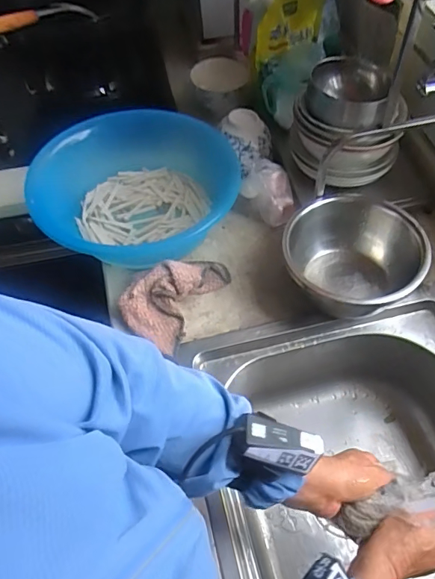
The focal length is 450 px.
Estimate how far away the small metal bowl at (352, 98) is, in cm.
67.6
